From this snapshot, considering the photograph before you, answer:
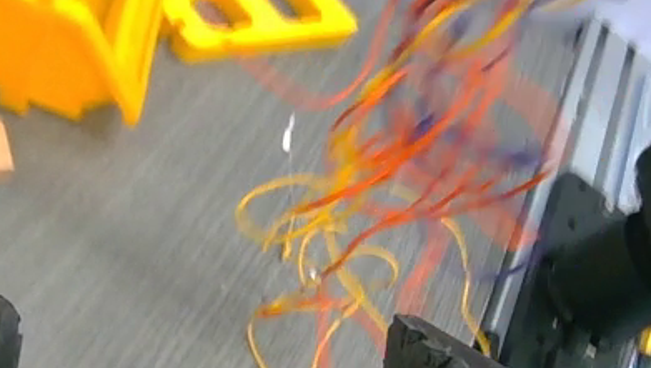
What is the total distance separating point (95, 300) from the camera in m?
0.30

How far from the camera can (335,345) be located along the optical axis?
36.1cm

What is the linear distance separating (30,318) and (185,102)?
15.3 cm

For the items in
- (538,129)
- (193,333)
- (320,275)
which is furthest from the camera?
(538,129)

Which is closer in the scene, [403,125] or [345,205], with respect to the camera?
[345,205]

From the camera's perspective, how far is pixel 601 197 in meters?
0.53

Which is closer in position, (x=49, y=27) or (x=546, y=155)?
(x=49, y=27)

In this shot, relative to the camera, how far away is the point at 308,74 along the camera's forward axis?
45.3 centimetres

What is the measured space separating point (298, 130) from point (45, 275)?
0.584ft

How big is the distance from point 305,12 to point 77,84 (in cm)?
19.1

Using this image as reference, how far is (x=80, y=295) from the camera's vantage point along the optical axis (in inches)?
11.91

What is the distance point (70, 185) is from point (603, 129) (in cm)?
42.5

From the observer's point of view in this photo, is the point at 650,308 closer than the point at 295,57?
Yes

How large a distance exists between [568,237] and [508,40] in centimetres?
17.9

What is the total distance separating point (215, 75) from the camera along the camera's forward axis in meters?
0.41

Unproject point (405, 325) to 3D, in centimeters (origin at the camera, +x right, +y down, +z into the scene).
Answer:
(1.4, 2.7, 13.7)

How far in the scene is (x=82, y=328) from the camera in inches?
11.62

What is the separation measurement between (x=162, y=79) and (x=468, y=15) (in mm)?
282

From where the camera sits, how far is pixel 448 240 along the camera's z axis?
0.44 m

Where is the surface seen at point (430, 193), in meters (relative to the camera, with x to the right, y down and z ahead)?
(0.062, 0.007, 0.455)

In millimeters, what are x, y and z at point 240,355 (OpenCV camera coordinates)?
(-40, 80, 330)

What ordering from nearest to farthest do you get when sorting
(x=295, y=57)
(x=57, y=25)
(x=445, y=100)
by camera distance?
(x=57, y=25)
(x=295, y=57)
(x=445, y=100)

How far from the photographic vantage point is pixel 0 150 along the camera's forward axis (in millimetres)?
303
